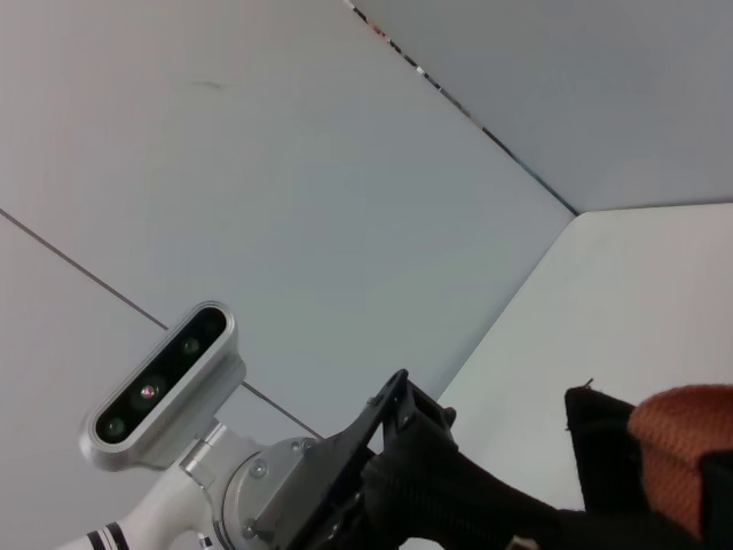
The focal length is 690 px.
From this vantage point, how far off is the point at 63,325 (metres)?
About 0.707 metres
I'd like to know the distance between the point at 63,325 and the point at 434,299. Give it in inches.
About 15.7 inches
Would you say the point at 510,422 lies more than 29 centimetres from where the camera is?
Yes
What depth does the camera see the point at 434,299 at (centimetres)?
About 80.9 centimetres
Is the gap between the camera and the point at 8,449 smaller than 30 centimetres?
No
